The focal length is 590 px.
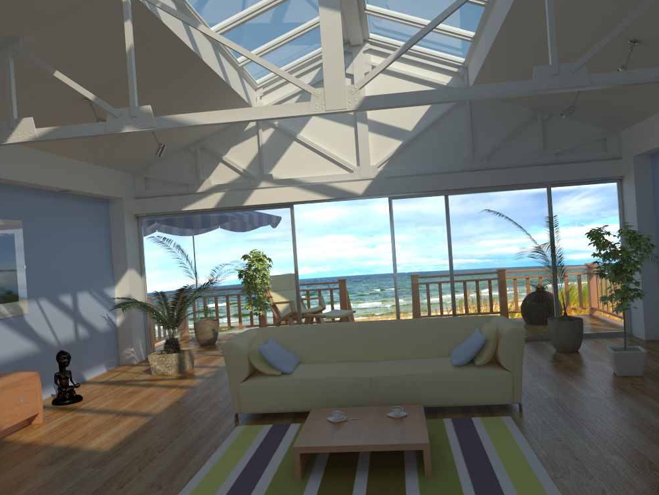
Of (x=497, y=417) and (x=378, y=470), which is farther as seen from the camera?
(x=497, y=417)

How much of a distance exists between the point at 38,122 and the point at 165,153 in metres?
2.52

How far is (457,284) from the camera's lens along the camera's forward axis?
763 centimetres

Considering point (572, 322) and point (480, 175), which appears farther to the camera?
point (480, 175)

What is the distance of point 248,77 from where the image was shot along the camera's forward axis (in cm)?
734

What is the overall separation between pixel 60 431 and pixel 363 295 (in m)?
9.99

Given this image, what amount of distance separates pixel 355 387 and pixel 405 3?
4090mm

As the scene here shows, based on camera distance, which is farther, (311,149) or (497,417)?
(311,149)

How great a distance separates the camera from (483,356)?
4574mm

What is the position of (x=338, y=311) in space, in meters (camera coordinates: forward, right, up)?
(8.68, 0.13, -0.94)

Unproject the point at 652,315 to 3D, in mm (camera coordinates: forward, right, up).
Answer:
(7017, 3854, -813)

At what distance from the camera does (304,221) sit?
14325 mm

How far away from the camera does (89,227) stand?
284 inches

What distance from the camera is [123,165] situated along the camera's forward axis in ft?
24.8

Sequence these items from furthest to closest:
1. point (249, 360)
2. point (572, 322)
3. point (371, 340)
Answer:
point (572, 322)
point (371, 340)
point (249, 360)

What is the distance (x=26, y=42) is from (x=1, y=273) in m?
2.40

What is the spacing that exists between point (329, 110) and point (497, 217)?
4.37 metres

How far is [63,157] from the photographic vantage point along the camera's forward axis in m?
6.39

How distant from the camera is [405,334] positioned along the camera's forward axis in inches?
207

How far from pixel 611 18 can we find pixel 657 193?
10.1 feet

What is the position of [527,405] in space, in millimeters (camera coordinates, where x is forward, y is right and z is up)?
(4697, 1579, -1259)

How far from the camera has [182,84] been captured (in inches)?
236

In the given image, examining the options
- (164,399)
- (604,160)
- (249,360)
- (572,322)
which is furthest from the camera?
(604,160)
